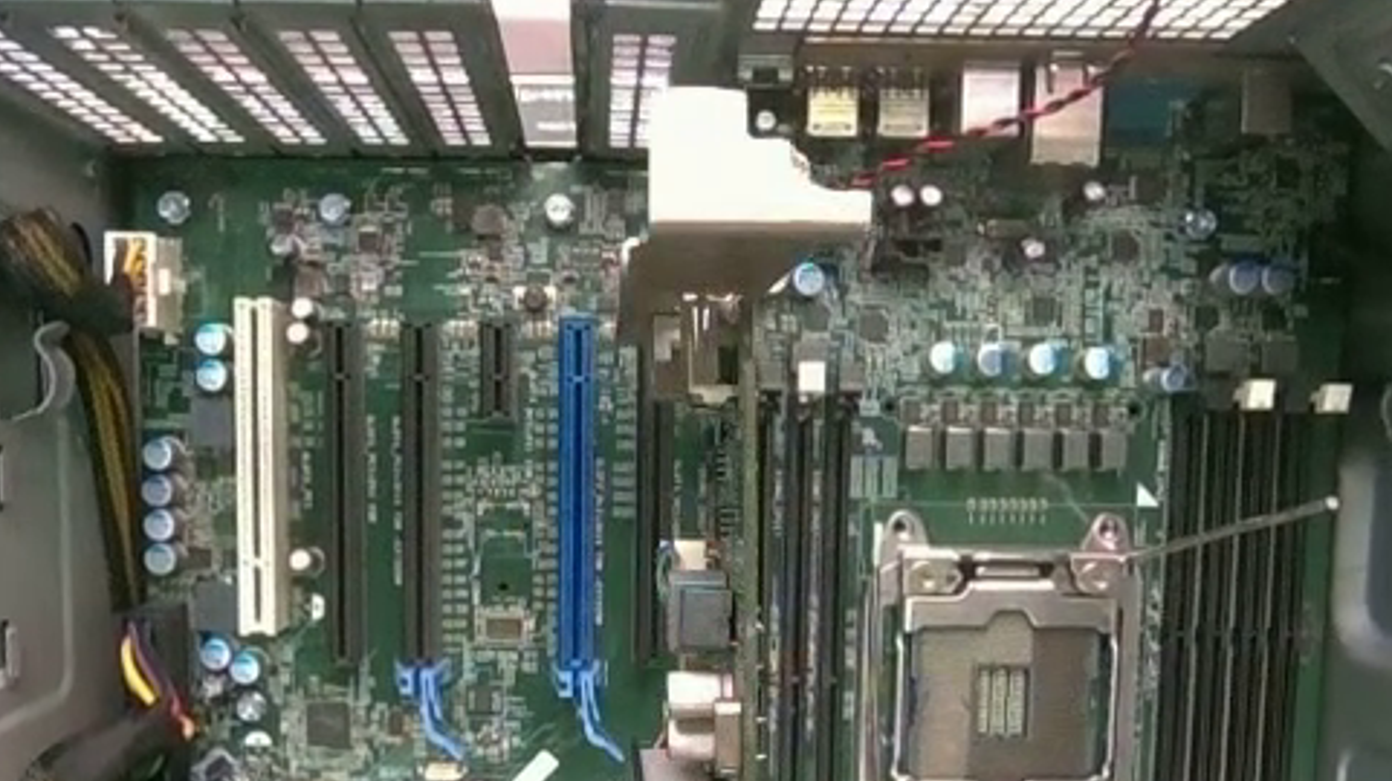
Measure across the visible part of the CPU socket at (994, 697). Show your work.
Actual span ≈ 7.6 cm
Edges: (861, 696), (1136, 700)
Span in the image = sqrt((1136 - 861)^2 + (700 - 696)^2) = 275 px
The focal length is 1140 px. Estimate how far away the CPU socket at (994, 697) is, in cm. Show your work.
Depth = focal length * actual span / span in the image = 1140 * 7.6 / 275 = 31.5 cm
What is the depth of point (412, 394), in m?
0.294
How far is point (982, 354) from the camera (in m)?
0.295
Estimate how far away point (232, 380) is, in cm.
29.3
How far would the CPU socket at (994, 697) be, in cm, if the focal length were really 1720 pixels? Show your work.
Depth = focal length * actual span / span in the image = 1720 * 7.6 / 275 = 47.5 cm
